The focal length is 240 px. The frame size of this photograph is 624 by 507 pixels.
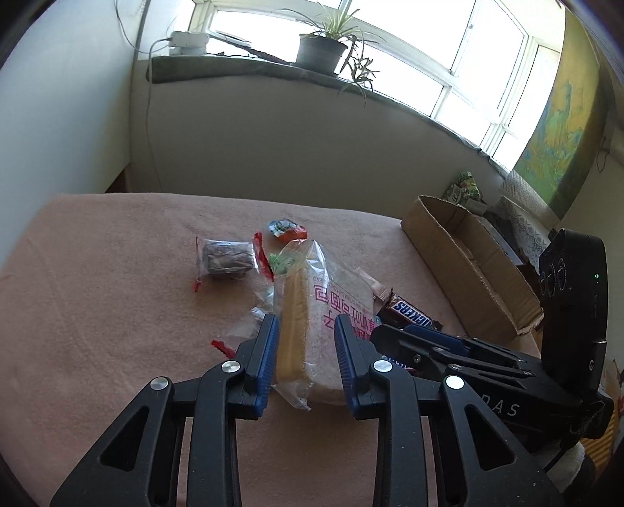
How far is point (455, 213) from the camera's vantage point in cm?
40.1

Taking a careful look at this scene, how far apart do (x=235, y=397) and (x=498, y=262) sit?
456 mm

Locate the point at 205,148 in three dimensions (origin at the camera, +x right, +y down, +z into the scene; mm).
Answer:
(-298, -300, 589)

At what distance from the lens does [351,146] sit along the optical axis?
69.5 cm

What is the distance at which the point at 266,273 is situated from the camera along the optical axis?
221mm

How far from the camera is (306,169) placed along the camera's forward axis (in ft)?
2.364

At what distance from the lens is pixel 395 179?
819mm

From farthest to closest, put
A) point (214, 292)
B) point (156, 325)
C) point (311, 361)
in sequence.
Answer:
point (214, 292) → point (156, 325) → point (311, 361)

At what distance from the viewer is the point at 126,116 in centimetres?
43.1

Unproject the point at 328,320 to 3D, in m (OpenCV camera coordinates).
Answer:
(0.010, 0.040, 0.142)

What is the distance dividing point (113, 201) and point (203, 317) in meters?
0.223

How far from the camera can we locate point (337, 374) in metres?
0.124

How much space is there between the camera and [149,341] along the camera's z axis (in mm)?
150

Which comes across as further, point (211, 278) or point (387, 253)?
point (387, 253)

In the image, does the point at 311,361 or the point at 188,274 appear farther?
the point at 188,274

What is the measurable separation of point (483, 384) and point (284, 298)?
12.6 cm

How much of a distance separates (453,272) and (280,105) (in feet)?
1.889

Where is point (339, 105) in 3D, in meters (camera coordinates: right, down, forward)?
(0.081, -0.424, 0.593)

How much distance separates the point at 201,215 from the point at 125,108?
20.76 inches

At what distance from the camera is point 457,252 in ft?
0.871

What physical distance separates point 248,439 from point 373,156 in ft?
2.620

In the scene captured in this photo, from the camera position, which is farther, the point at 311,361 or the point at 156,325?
the point at 156,325

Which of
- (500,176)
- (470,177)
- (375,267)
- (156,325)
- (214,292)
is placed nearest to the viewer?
(156,325)
